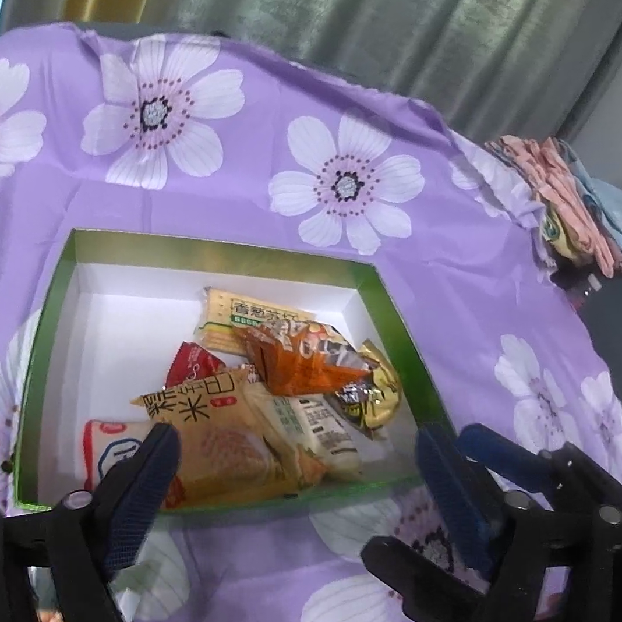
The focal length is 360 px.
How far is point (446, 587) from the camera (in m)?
0.078
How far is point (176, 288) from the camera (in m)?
0.296
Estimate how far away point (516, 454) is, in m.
0.143
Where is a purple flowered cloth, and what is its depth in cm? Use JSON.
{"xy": [62, 129], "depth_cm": 34.9}
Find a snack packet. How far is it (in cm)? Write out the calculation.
Pixel: (301, 358)
Endpoints: (252, 362), (355, 350)
Span in the image = √((355 − 252)² + (362 − 350)²) = 104 px
Physical span ≈ 7.1 cm
Depth = focal length × physical span ÷ span in the image = 360 × 7.1 ÷ 104 = 24.6 cm
